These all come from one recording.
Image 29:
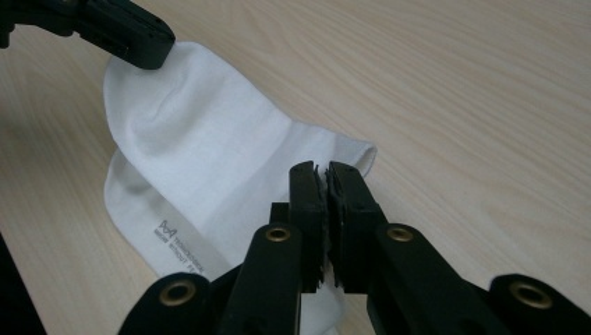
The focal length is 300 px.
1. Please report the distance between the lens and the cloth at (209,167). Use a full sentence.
The cloth at (209,167) sits 16.9 centimetres from the camera.
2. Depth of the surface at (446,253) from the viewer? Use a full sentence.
The surface at (446,253) sits 18.1 centimetres from the camera.
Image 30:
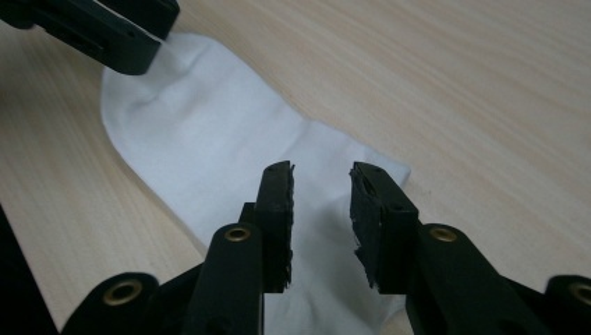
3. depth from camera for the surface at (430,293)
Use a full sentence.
The surface at (430,293) is at a depth of 6.1 centimetres.
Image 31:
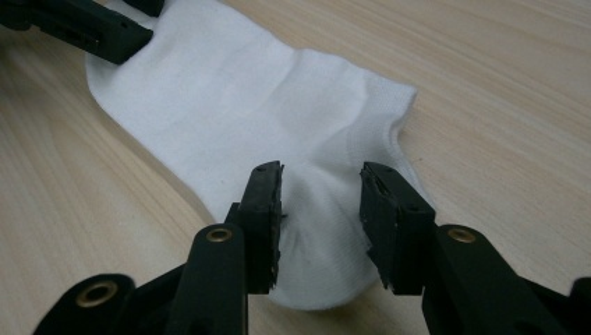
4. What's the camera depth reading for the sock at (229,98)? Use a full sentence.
From the look of it, the sock at (229,98) is 13.4 centimetres from the camera.
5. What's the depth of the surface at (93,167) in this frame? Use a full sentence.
The depth of the surface at (93,167) is 13.6 centimetres.
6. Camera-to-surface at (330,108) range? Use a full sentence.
The depth of the surface at (330,108) is 11.6 centimetres.
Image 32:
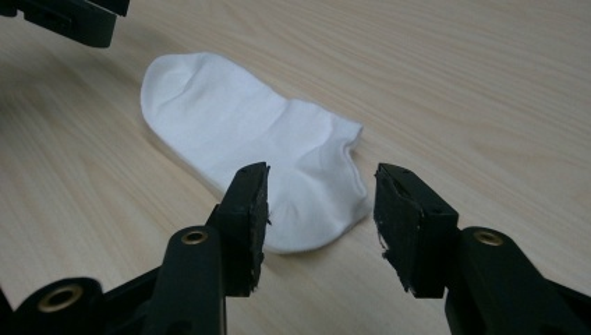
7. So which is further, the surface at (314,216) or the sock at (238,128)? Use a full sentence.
Of the surface at (314,216) and the sock at (238,128), the one farther from the camera is the sock at (238,128).
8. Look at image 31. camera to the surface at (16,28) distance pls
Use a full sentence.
The surface at (16,28) lies at roughly 13.8 centimetres from the camera.
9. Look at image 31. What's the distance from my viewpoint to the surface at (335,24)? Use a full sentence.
The camera is separated from the surface at (335,24) by 16.0 centimetres.
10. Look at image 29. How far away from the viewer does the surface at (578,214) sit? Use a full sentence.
From the look of it, the surface at (578,214) is 18.6 centimetres from the camera.
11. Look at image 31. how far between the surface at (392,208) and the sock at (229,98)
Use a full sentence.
The straight-line distance between the surface at (392,208) and the sock at (229,98) is 9.0 centimetres.
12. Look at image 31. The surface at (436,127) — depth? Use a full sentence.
In camera coordinates, the surface at (436,127) has a depth of 12.8 centimetres.
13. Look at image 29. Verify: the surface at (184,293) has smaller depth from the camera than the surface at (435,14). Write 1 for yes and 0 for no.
1
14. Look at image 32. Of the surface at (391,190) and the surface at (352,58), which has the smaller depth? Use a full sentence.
The nearer to the camera, of the surface at (391,190) and the surface at (352,58), is the surface at (391,190).
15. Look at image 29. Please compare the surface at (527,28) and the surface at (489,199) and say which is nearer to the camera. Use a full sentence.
Between the surface at (527,28) and the surface at (489,199), the one that comes first in depth is the surface at (489,199).
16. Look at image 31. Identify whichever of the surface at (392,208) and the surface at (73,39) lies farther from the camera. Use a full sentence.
From the camera's viewpoint, the farther of the surface at (392,208) and the surface at (73,39) is the surface at (73,39).
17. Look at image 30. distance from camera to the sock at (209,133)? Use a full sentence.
The sock at (209,133) sits 16.6 centimetres from the camera.
